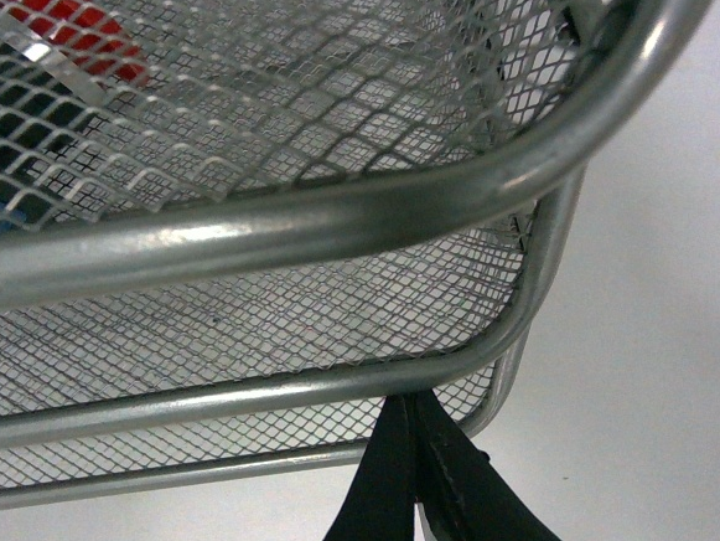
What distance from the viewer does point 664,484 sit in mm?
163

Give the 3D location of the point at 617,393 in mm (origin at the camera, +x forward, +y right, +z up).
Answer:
(172, 89, -43)

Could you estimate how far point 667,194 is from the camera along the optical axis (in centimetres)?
18.9

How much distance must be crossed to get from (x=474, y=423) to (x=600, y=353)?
6.9 cm

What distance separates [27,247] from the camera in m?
0.059

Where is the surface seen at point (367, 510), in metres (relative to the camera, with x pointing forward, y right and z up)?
(0.065, 0.001, -0.032)

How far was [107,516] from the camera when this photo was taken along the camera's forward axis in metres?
0.177

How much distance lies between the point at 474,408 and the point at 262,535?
3.52 inches

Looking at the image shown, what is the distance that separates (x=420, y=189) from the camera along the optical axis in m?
0.059

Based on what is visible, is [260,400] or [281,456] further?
[281,456]

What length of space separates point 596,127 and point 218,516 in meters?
0.174

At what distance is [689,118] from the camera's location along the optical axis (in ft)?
0.644

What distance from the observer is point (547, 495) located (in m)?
0.165

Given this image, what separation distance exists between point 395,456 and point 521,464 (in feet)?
0.371

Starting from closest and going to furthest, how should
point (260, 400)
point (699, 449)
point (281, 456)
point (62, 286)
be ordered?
point (62, 286) → point (260, 400) → point (281, 456) → point (699, 449)

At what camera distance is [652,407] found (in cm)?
16.9

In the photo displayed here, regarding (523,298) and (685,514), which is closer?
(523,298)

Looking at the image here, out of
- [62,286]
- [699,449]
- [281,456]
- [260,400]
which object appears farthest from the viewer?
[699,449]

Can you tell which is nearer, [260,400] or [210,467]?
[260,400]

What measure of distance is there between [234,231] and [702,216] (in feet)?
0.627

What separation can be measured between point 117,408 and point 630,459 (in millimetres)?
161

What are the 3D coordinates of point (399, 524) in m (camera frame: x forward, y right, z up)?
(0.063, 0.005, -0.033)

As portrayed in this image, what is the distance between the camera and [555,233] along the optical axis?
85 mm
